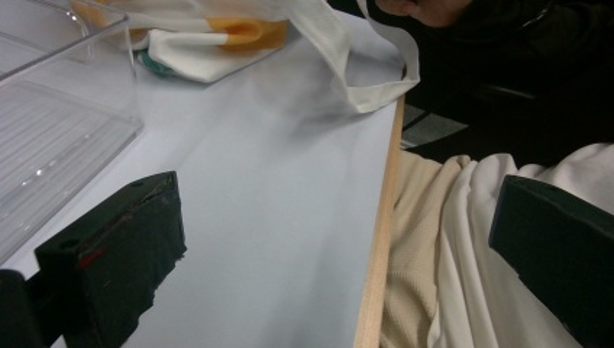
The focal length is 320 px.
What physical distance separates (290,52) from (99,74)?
0.228 meters

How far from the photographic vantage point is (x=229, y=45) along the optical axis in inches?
11.03

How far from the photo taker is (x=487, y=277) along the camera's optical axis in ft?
0.736

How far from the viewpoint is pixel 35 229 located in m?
0.160

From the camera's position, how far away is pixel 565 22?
1.084 ft

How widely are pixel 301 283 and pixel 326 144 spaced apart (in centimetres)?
12.4

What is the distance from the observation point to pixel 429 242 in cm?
25.7

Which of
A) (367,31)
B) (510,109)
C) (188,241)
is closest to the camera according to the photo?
(188,241)

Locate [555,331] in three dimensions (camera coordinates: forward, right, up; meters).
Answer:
(0.188, 0.149, -0.094)

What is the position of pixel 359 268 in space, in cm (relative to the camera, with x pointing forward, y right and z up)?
(18.9, 3.2, -5.7)

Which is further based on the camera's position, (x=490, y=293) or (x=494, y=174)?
(x=494, y=174)

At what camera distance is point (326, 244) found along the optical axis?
195 millimetres

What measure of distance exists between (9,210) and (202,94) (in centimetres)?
15.9

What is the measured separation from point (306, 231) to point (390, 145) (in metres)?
0.126

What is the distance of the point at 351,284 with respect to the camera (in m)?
0.180

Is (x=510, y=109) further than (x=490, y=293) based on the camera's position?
Yes

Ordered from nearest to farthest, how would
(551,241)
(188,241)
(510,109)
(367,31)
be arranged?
1. (551,241)
2. (188,241)
3. (510,109)
4. (367,31)

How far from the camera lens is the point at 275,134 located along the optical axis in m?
0.257

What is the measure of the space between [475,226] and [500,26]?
209 mm

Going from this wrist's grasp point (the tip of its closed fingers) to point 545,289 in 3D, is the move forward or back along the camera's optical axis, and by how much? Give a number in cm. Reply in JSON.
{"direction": "back", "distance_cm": 4.3}

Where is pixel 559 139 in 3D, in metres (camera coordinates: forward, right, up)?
(0.308, 0.249, 0.034)

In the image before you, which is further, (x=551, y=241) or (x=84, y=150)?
(x=84, y=150)

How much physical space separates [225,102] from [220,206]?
11.2cm

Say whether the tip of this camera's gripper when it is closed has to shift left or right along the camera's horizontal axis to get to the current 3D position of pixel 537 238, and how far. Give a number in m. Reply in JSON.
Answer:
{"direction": "right", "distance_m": 0.044}

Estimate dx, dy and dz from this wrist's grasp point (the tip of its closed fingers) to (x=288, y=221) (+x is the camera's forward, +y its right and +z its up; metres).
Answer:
(0.087, -0.021, -0.022)

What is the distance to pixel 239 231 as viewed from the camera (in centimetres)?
18.8

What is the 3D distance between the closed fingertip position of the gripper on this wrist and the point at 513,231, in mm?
55
